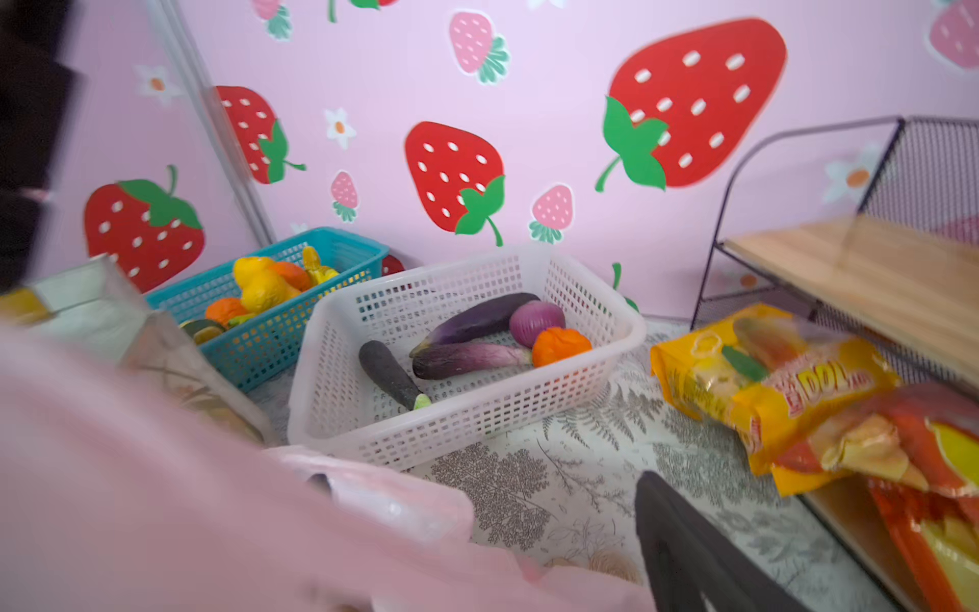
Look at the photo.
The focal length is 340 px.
The remaining forward travel before the fingers are even with the white basket at 465,429 is 18.6 cm.
The range from the camera to the purple onion at 536,322 is 43.9 cm.
Horizontally, the purple onion at 536,322 is offset from the gripper to the right.
Lining my fingers up with the white basket at 465,429 takes a sideways move of 1.5 cm to the left.
